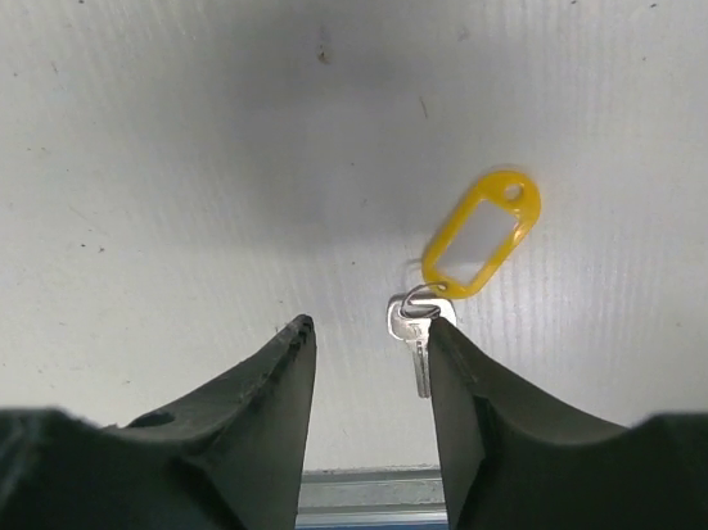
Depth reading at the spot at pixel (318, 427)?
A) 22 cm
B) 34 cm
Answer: A)
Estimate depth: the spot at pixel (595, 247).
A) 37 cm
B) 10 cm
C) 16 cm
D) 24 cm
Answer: C)
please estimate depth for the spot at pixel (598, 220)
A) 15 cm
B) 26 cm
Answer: A)
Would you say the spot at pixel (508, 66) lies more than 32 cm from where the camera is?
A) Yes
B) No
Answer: B)
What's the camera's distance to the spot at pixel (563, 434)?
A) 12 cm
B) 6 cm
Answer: B)
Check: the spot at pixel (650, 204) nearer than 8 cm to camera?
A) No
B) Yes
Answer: A)
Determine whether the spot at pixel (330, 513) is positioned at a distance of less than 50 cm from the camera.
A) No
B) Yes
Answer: B)
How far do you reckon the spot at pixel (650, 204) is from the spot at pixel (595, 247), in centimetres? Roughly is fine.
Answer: 2 cm.
